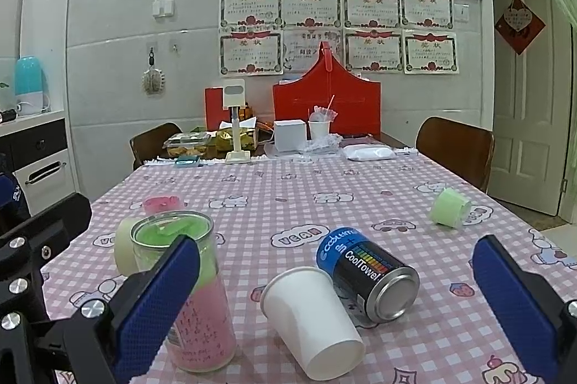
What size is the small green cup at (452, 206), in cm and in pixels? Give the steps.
True size ≈ 5.8 cm
Endpoints: (443, 225), (459, 192)
Size in pixels = √((459 - 443)² + (225 - 192)²) = 37 px
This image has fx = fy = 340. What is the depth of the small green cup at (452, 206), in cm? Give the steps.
Distance from the camera = focal length × true size / size in pixels = 340 × 5.8 / 37 = 53.3 cm
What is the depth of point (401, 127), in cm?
158.7
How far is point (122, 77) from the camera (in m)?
1.341
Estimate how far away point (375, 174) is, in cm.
82.3
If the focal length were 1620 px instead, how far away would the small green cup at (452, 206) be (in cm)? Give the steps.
Distance from the camera = focal length × true size / size in pixels = 1620 × 5.8 / 37 = 253.9 cm
